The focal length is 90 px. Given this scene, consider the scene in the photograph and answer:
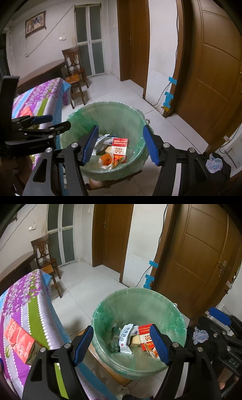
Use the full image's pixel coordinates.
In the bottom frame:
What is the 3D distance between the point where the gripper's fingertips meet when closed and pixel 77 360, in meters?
0.082

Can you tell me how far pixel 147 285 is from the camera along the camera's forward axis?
1.184 meters

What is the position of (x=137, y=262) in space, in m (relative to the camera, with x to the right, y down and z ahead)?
(0.202, -0.541, 1.120)

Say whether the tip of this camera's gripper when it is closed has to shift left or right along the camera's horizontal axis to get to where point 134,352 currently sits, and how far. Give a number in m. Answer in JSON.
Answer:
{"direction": "right", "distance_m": 0.039}

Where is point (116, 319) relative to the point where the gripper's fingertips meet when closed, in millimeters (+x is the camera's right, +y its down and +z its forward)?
(-17, 18, 192)

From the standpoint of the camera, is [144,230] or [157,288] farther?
[157,288]

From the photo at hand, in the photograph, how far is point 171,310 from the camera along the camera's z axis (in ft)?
0.869

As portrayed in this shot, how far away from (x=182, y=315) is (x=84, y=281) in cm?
169.6

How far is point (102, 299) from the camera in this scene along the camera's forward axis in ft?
4.028

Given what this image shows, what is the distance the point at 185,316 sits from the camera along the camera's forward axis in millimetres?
1176

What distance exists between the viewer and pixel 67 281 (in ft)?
4.689

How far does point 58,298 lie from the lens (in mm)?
1123

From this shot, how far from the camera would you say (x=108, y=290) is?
136.3 centimetres

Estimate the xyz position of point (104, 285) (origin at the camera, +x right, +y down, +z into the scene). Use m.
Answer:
(-0.269, -0.287, 1.433)

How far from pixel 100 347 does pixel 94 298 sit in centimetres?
111.4

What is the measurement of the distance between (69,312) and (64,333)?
0.916 m

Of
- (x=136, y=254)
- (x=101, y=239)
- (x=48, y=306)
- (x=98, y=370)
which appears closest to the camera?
(x=48, y=306)

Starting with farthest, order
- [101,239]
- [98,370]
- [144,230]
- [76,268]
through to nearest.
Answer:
1. [76,268]
2. [101,239]
3. [144,230]
4. [98,370]

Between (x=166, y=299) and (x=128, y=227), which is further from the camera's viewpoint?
(x=128, y=227)

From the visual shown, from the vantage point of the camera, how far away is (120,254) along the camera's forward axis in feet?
4.810

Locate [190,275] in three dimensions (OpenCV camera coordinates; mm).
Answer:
(848, -353, 881)

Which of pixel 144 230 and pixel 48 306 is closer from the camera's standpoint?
pixel 48 306

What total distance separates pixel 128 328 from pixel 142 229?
3.591ft

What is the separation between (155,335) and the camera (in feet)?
0.314

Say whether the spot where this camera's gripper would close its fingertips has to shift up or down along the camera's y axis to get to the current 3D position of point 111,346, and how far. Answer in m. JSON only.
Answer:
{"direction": "down", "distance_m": 0.090}

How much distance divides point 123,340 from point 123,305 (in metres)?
0.112

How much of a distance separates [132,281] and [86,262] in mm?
1333
